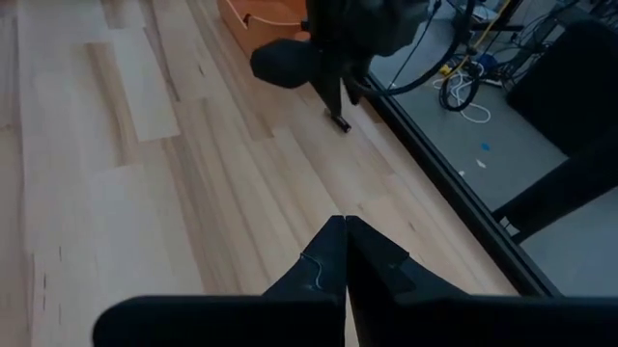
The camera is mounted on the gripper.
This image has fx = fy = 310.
In three-dimensional space, how far apart are pixel <244, 232> and pixel <546, 245>?
A. 438 centimeters
B. 271 centimeters
C. 168 centimeters
C
Distance between pixel <99, 128> and pixel <328, 180> please
A. 24 centimeters
B. 12 centimeters
C. 6 centimeters
D. 3 centimeters
A
Which of the two, pixel <244, 232> or pixel <546, 245>, is further from the camera?
A. pixel <546, 245>
B. pixel <244, 232>
A
Less than 10 centimeters from the camera: is that where pixel <99, 128> is?
A. No
B. Yes
A
I'm trying to figure out how much farther back pixel <550, 40> is than pixel <466, 189>. Any idea?
A. 262 centimeters
B. 167 centimeters
C. 106 centimeters
B
Distance from camera to pixel <156, 86>: does it exceed 70 centimeters?
A. No
B. Yes
A
Pixel <156, 86> from pixel <466, 189>, distance?
A. 23 centimeters
B. 38 centimeters
B
